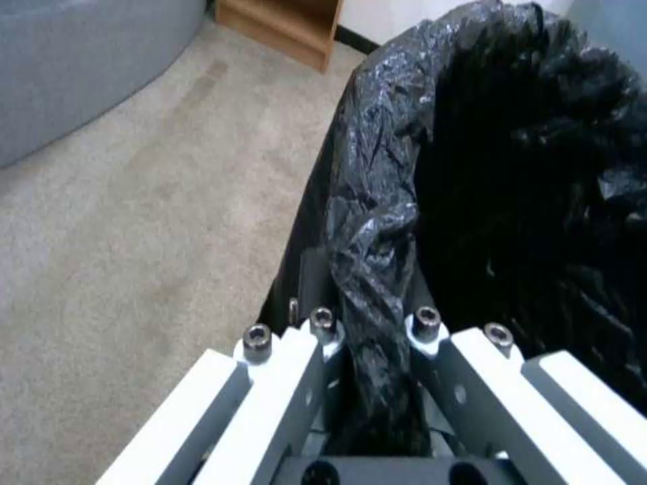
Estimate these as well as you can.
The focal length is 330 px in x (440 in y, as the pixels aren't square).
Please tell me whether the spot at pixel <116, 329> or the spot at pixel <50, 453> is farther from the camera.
the spot at pixel <116, 329>

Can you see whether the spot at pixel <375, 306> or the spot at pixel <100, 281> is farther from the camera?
the spot at pixel <100, 281>

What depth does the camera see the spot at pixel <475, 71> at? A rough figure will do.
164 millimeters

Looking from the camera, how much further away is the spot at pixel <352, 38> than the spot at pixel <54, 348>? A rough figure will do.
967 millimeters

